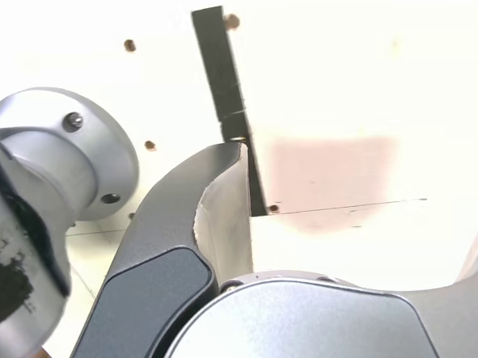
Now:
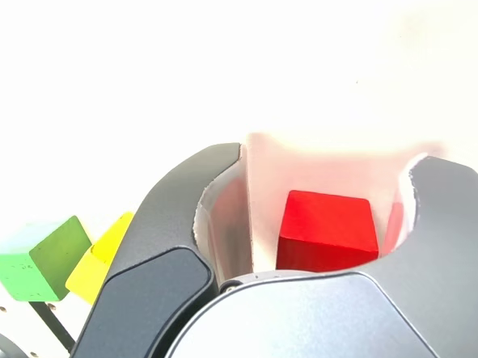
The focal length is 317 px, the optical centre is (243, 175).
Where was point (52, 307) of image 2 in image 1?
[233, 24]
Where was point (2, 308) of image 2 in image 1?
[127, 44]
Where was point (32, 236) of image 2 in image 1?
out of view
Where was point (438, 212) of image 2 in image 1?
out of view
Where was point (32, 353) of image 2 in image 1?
[148, 143]
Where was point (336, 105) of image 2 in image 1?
out of view
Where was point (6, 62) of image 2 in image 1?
out of view
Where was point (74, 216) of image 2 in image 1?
out of view
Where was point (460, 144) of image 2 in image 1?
out of view
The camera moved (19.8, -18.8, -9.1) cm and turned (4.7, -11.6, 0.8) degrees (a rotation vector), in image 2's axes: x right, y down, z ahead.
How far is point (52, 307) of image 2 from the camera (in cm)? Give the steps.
Same point in image 1: (233, 24)
Lens distortion: small
With the camera's turn undone = (233, 24) rotated by (-4.7, 11.6, -0.8) degrees = (295, 53)
Shift in y = 53 − 307 = -254 px
Pixels from centre = 53 − 175 = -122 px
Depth = (focal length × move down − pixels from centre × move ahead) ÷ shift = (317 × (-18.8) − (-122) × (-9.1)) ÷ (-254) = (-5959.6 − 1110.2) ÷ (-254) = -7069.8 ÷ (-254) = 27.8 cm
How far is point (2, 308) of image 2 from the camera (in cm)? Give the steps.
Same point in image 1: (127, 44)
Lens distortion: small
With the camera's turn undone = (127, 44) rotated by (-4.7, 11.6, -0.8) degrees = (196, 80)
Shift in y = 80 − 308 = -228 px
Pixels from centre = 80 − 175 = -95 px
Depth = (focal length × move down − pixels from centre × move ahead) ÷ shift = (317 × (-18.8) − (-95) × (-9.1)) ÷ (-228) = (-5959.6 − 864.5) ÷ (-228) = -6824.1 ÷ (-228) = 29.9 cm
